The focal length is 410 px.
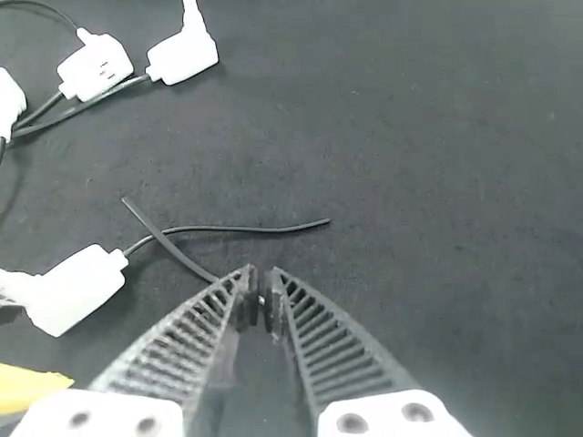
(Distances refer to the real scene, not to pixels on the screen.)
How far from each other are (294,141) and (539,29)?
0.218 meters

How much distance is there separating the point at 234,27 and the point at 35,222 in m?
0.214

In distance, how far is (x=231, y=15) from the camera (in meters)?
0.353

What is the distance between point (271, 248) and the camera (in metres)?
0.253

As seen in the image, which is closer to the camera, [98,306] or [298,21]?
[98,306]

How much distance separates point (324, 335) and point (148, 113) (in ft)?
0.847

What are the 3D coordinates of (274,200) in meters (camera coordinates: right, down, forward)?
(-0.008, -0.008, 0.268)

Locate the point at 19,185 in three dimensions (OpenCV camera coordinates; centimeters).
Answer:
(-18.3, -1.9, 28.4)

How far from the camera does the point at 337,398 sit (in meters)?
0.082

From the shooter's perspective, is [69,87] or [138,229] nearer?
[138,229]

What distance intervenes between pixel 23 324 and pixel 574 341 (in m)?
0.306

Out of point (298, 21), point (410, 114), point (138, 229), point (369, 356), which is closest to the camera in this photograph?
point (369, 356)

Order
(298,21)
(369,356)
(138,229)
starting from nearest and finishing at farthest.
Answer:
(369,356)
(138,229)
(298,21)

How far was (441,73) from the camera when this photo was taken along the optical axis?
0.310 metres

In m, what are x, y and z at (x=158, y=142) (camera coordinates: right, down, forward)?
(-0.091, -0.050, 0.295)

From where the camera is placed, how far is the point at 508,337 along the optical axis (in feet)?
0.729

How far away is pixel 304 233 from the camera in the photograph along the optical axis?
25.7 centimetres

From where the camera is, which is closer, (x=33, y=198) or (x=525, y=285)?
(x=525, y=285)

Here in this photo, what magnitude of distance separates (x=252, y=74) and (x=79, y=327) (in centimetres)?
21.3

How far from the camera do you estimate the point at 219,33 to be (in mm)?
343

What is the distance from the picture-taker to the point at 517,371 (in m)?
0.214

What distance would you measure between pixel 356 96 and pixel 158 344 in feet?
0.828

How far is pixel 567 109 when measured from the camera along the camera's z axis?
0.288 meters
